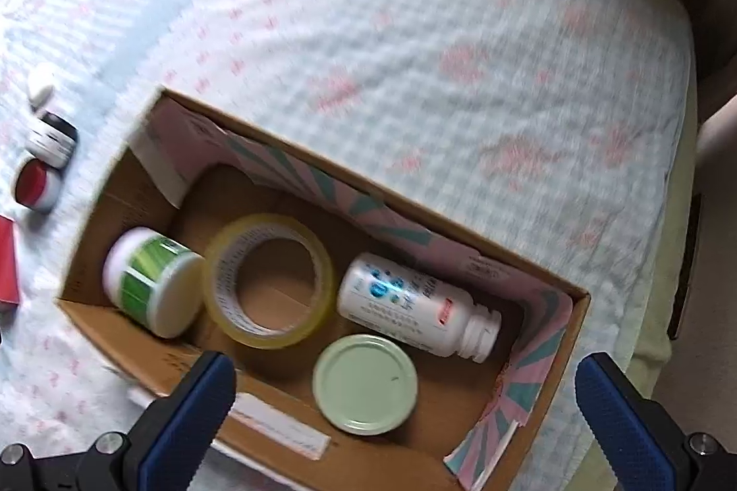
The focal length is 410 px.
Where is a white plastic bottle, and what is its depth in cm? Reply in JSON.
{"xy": [388, 298], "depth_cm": 25.8}
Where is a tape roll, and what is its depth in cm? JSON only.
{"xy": [228, 251], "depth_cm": 27.3}
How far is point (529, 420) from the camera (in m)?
0.20
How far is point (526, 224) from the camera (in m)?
0.32
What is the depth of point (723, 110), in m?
0.51
